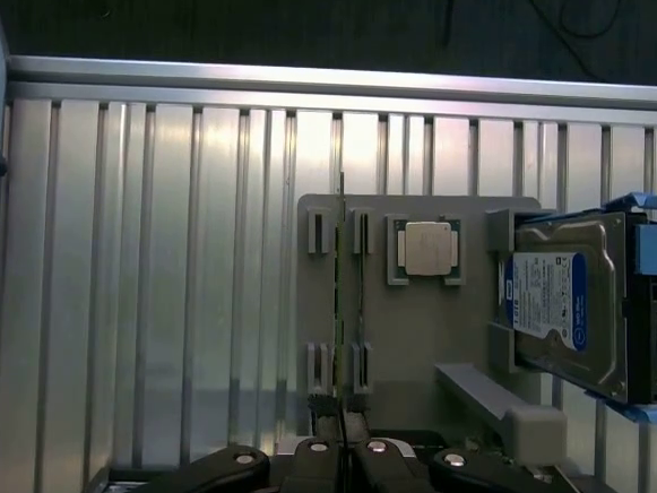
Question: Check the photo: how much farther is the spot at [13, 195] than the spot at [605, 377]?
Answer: 11.4 cm.

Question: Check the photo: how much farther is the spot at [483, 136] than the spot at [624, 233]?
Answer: 15.6 cm.

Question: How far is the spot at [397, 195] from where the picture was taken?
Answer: 38.4 cm.

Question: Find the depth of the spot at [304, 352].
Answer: 37.1 cm.

